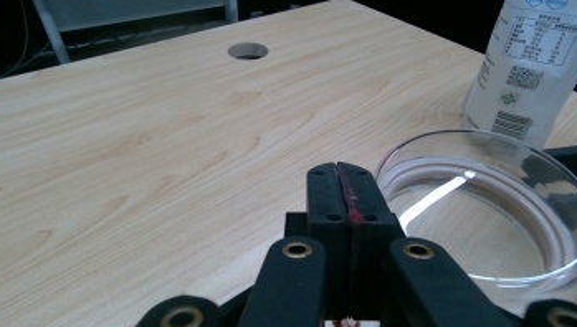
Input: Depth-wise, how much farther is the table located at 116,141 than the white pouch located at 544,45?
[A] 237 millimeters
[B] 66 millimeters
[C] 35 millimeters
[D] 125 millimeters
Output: B
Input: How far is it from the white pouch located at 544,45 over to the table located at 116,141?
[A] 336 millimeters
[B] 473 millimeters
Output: A
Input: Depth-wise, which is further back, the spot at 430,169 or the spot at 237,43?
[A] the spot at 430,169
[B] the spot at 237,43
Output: B
